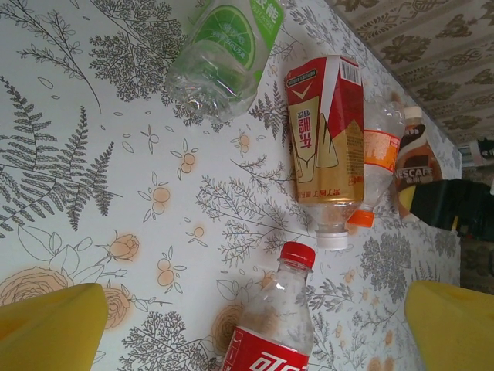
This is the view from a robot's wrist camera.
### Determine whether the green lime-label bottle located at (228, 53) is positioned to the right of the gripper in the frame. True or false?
false

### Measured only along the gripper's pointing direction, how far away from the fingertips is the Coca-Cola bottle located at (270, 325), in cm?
9.0 cm

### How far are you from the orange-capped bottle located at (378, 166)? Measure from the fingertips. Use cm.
29.7 cm

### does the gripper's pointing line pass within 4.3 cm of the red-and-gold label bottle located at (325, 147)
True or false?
false

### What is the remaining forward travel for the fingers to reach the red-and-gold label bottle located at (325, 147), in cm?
19.3 cm

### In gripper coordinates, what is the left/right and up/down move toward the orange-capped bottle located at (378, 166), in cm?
14.6 cm to the right, 5.9 cm down

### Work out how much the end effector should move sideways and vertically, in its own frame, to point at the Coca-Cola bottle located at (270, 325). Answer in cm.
1.4 cm to the right, 12.4 cm down

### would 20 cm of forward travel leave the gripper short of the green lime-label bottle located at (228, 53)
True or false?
false

